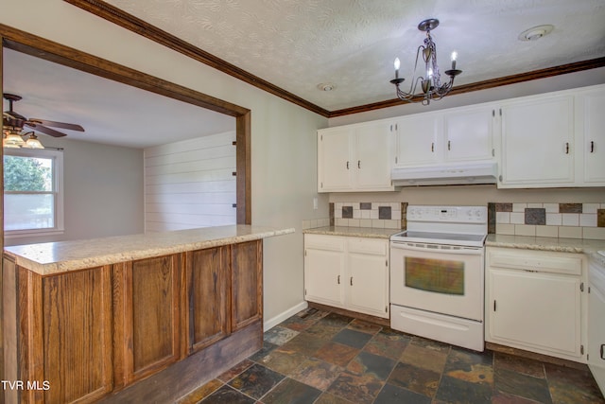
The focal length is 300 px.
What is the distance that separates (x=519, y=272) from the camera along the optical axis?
2.27m

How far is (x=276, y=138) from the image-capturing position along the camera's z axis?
9.77ft

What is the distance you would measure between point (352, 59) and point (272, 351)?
7.98 ft

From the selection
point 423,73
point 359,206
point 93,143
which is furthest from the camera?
point 93,143

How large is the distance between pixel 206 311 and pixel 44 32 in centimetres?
176

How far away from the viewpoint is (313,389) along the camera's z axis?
1950 millimetres

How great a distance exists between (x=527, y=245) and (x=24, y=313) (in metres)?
3.04

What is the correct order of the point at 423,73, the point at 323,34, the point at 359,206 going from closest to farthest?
the point at 323,34 < the point at 423,73 < the point at 359,206

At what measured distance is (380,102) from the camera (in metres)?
3.39

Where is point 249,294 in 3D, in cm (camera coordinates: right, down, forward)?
(-41, 72, 230)

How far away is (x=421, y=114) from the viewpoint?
2.91m

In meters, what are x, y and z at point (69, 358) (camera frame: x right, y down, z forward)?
(-1.06, 0.71, 1.36)

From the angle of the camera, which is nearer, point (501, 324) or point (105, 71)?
point (105, 71)

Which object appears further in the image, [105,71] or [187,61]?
[187,61]

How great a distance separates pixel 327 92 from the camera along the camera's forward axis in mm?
3092

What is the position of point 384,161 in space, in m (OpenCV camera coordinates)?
(0.86, -0.43, 3.14)

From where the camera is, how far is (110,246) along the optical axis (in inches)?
58.2

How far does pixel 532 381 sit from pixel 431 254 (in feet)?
3.41

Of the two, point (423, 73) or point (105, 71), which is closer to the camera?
point (105, 71)

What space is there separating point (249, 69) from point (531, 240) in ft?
8.89

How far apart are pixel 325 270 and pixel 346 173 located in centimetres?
110

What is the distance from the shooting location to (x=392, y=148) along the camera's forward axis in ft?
10.1

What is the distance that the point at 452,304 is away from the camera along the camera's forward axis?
2496 mm
